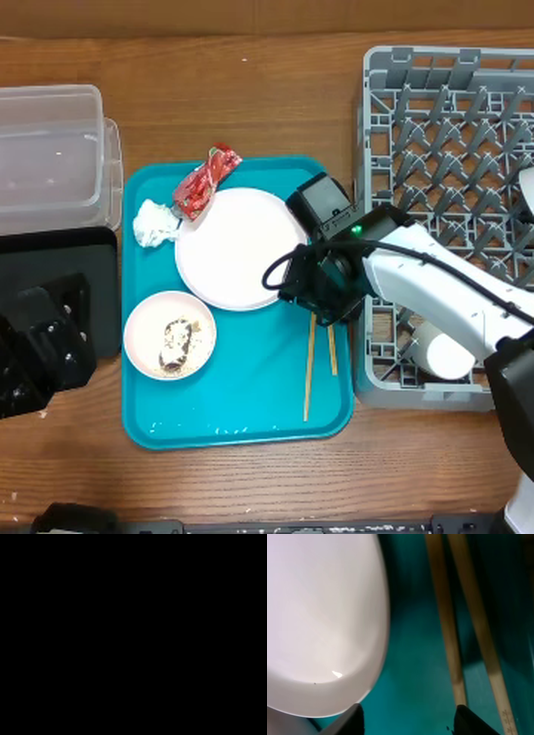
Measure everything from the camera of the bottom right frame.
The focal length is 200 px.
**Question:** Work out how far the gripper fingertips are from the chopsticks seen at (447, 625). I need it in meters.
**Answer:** The chopsticks seen at (447, 625) is 0.050m away.

